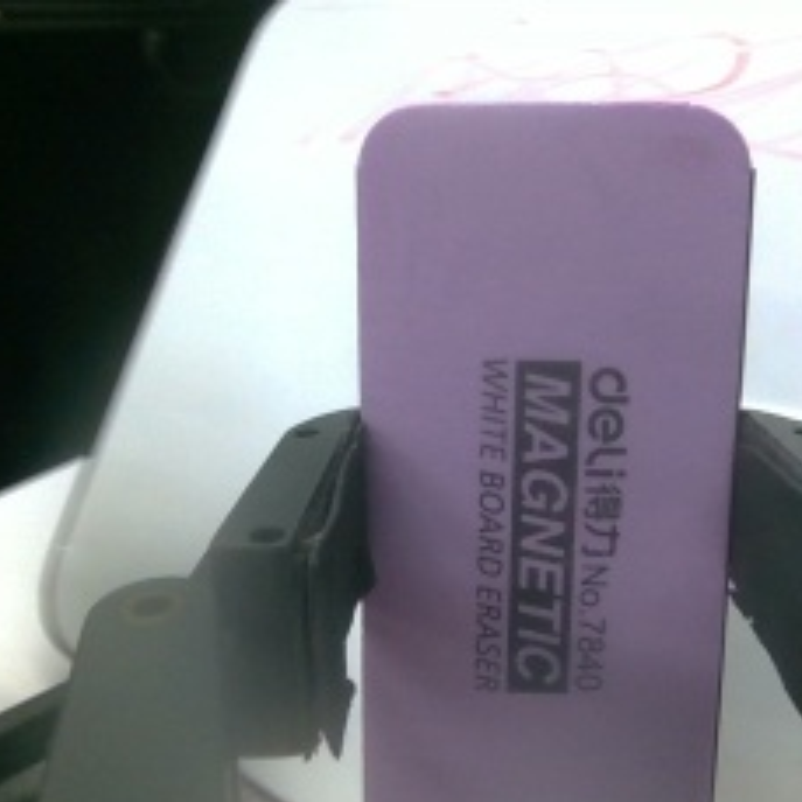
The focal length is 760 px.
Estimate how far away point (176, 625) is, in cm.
6.2
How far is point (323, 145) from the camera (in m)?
0.29
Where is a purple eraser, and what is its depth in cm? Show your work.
Pixel: (558, 215)
Endpoints: (369, 472), (730, 472)
Size in the image = 730 − 369 = 361 px
Actual size ≈ 4.2 cm
Depth = focal length × actual size ÷ size in the image = 760 × 4.2 ÷ 361 = 8.8 cm
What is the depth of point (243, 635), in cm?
6.8
